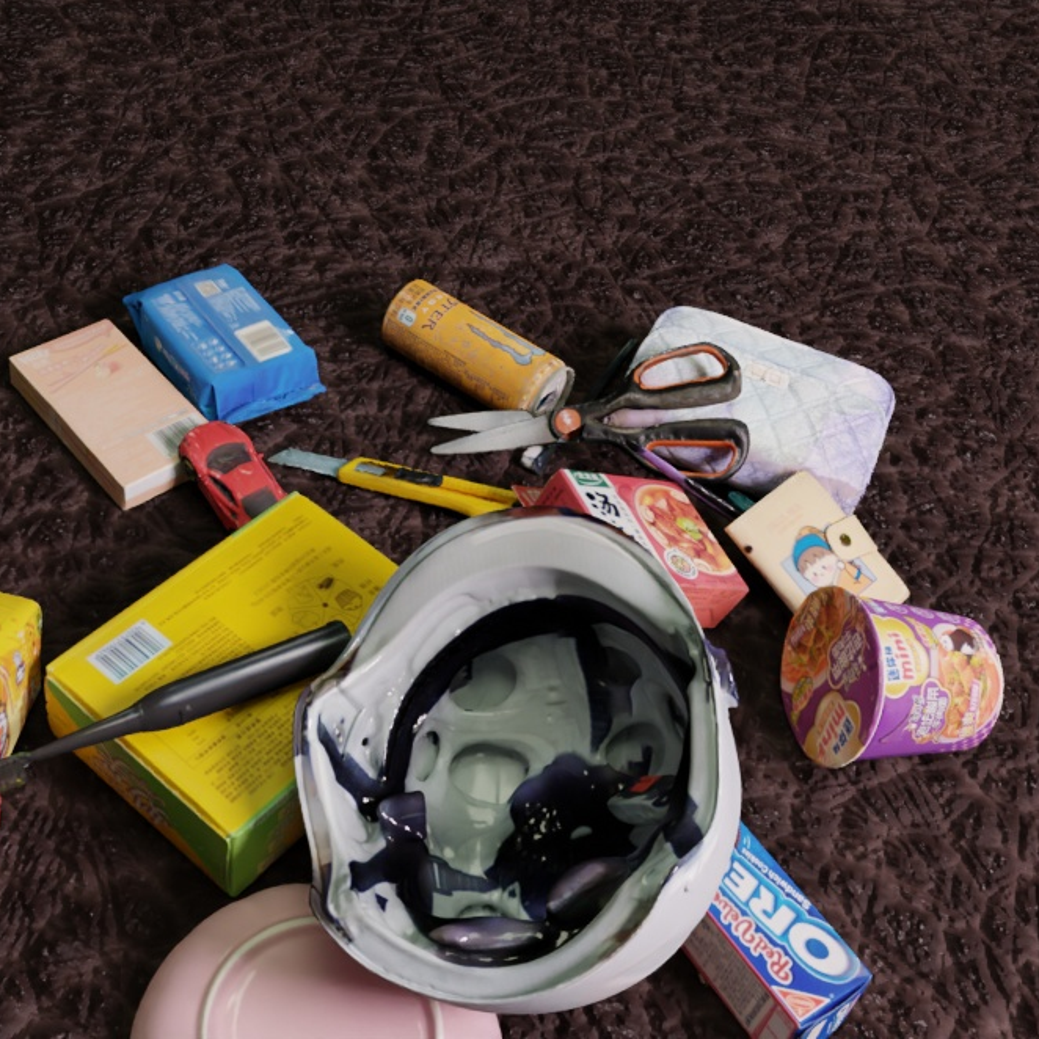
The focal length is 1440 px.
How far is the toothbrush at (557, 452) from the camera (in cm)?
110.5
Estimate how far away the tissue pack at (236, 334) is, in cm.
107.4
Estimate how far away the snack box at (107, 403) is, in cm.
103.2
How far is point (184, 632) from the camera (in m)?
0.82
